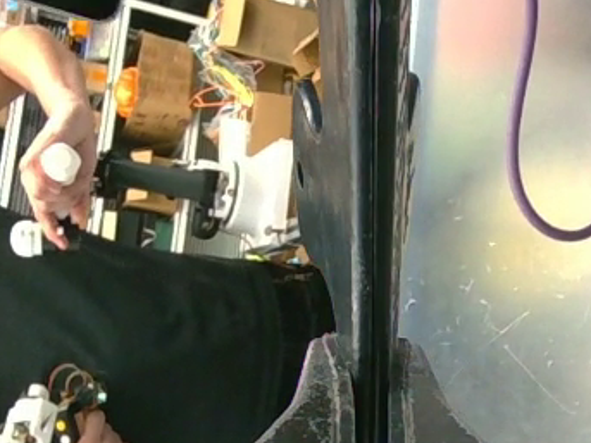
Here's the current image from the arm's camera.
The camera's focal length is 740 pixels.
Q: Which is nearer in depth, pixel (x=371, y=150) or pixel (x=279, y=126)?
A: pixel (x=371, y=150)
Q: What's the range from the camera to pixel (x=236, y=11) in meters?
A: around 3.235 metres
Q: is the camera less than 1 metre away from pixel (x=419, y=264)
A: yes
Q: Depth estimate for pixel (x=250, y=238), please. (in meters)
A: around 1.054 metres
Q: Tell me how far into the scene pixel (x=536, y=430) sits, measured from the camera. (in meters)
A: around 0.516 metres
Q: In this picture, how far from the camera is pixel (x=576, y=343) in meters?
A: around 0.492 metres
